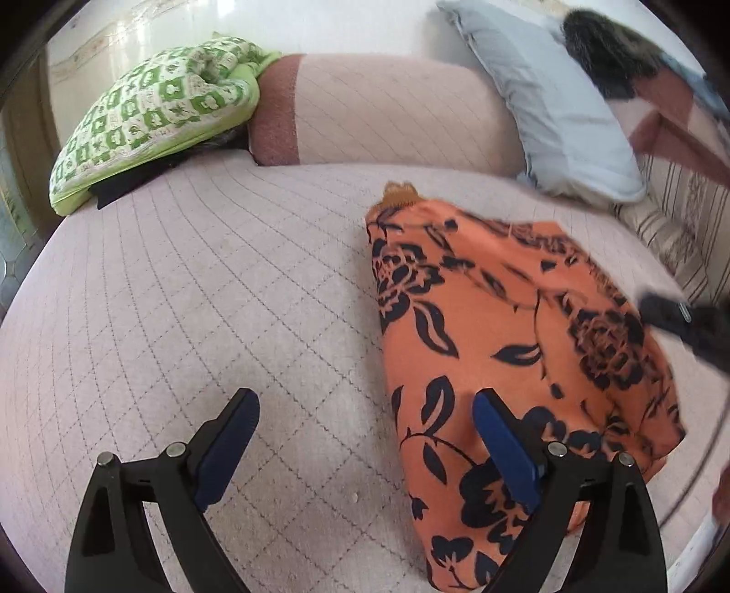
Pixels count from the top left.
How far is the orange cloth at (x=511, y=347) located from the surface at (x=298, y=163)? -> 47.4 cm
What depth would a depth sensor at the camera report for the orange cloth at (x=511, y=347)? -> 14.3 cm
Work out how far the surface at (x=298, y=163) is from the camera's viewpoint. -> 45.4 cm
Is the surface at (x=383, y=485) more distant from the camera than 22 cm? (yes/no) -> no
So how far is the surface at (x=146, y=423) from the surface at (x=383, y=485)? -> 17.6 cm
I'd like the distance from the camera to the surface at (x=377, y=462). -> 15.6 cm
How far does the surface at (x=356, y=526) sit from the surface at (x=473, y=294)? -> 16.1 cm
